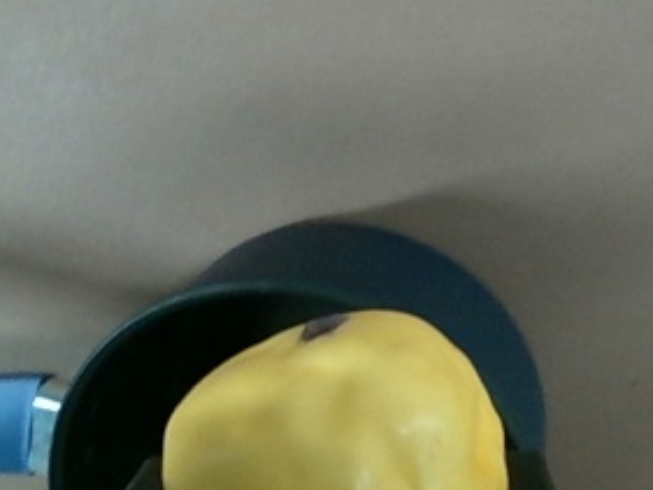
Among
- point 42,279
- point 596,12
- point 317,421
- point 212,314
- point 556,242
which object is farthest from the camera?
point 42,279

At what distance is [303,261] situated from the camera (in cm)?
30.2

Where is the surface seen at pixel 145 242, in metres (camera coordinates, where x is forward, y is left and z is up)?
(0.376, 0.073, 0.002)

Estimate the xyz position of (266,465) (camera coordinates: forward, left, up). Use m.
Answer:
(0.129, 0.008, -0.030)

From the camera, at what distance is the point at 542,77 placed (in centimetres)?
31.3

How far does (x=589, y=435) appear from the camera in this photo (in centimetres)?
35.4

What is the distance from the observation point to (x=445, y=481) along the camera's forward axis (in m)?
0.13

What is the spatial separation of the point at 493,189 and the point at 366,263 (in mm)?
60

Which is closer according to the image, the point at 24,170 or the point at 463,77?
the point at 463,77

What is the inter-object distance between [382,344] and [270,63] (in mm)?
218

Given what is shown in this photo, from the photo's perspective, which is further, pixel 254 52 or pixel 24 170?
pixel 24 170

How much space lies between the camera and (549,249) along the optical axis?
0.33 meters

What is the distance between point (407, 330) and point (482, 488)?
0.03m

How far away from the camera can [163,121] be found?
35.6cm

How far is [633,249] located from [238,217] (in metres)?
0.15

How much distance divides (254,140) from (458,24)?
0.09 m

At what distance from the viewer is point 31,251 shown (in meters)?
0.39

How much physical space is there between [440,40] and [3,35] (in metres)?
0.17

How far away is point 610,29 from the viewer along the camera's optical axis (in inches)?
11.88

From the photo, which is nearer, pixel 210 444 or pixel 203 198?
pixel 210 444

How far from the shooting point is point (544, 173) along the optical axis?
1.064 feet

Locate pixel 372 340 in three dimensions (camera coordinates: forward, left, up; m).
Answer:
(0.140, -0.007, -0.014)

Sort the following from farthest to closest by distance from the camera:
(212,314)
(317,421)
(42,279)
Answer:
(42,279) → (212,314) → (317,421)
